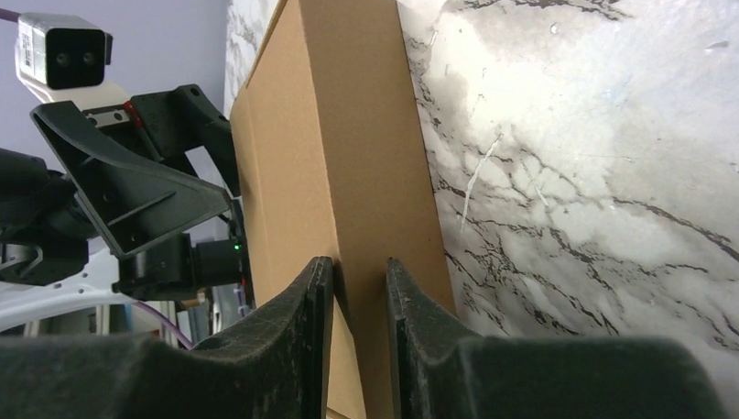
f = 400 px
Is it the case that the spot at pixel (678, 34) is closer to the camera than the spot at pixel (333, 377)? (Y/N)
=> Y
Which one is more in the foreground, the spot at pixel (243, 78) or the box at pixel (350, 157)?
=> box at pixel (350, 157)
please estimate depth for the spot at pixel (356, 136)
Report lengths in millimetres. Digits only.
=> 158
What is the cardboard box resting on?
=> A white and grey marbled surface.
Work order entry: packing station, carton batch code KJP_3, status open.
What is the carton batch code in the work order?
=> The carton batch code is KJP_3.
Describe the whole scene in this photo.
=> A brown cardboard box sits on a white surface with dark marble-like veins, with two black gripper fingers at the bottom edge close to it. On the left, another robot arm with black and white parts reaches toward the box. A blurry, cluttered background shows beyond it.
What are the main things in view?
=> A cardboard box, black gripper fingers, robot arm parts and a marbled surface.
